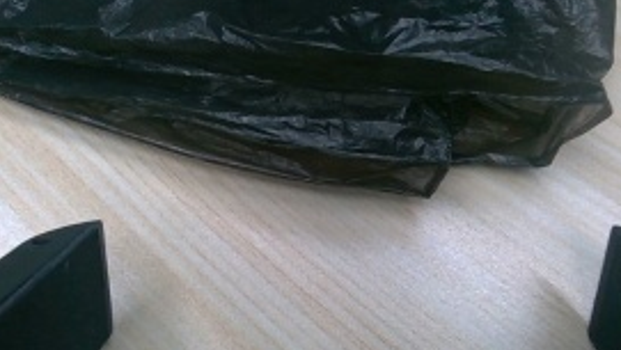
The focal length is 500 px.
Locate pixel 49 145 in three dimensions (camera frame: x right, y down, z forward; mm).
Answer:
(-63, -7, 120)

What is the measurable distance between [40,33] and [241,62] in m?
0.053

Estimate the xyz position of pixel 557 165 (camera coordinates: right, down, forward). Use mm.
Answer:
(59, -2, 120)

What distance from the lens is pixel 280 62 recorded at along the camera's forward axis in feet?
0.364

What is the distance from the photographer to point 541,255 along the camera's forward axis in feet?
0.355

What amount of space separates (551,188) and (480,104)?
0.028 metres

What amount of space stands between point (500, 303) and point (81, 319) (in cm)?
8.0

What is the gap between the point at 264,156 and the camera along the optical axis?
11.3 centimetres

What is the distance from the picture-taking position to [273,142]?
10.9 cm

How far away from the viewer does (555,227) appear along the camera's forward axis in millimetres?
112

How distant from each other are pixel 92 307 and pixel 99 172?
2.04 inches

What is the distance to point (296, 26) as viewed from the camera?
0.369 ft

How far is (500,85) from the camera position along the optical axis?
10.5 cm

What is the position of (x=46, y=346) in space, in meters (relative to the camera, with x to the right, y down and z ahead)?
(-0.033, 0.022, 0.061)

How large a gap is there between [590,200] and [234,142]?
0.082 metres

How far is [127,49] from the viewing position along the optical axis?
0.118 m

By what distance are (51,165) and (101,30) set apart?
0.112ft

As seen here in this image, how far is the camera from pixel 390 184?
111 millimetres
